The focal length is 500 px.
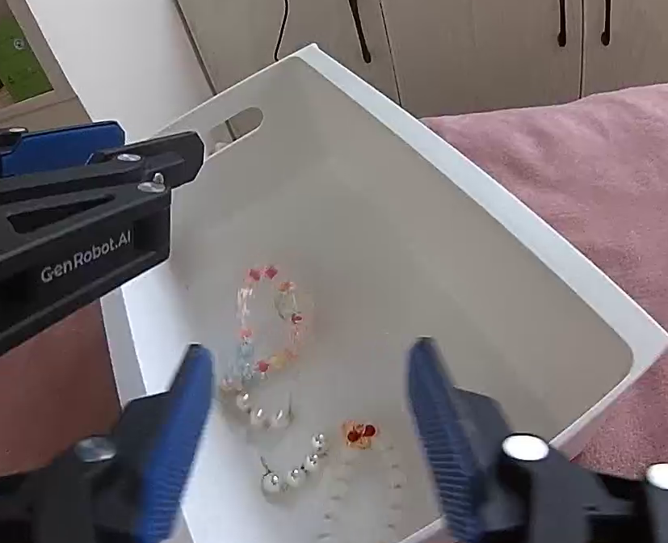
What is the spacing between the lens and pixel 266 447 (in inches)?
10.34

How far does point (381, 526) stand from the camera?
8.73 inches

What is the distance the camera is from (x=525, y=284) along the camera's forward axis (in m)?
0.191

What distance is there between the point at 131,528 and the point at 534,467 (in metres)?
0.065

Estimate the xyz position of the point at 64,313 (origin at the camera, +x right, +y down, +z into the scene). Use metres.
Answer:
(-0.053, 0.009, 0.088)

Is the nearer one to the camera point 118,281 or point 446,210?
point 118,281

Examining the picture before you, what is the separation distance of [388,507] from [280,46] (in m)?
0.798

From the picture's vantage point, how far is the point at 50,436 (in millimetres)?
297

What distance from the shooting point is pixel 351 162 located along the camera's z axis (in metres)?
0.337

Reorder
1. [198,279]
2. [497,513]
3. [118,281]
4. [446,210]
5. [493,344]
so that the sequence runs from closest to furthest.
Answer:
[497,513] → [118,281] → [446,210] → [493,344] → [198,279]

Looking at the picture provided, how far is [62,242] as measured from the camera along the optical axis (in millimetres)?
84

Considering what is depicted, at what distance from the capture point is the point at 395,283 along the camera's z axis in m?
0.305

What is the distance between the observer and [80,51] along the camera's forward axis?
544mm

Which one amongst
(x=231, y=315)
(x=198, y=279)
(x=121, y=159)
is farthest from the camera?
(x=198, y=279)

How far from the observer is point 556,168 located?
0.322 metres

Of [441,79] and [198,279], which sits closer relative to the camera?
[198,279]

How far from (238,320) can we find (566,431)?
0.230 meters

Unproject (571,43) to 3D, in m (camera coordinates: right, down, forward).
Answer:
(0.422, -0.386, 0.730)

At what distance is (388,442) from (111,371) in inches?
7.86

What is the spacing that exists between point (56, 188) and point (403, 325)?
21.9 cm

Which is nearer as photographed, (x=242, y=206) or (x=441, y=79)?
(x=242, y=206)

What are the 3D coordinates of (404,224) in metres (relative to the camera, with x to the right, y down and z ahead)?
(0.043, -0.029, 0.301)

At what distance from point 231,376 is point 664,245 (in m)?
0.278
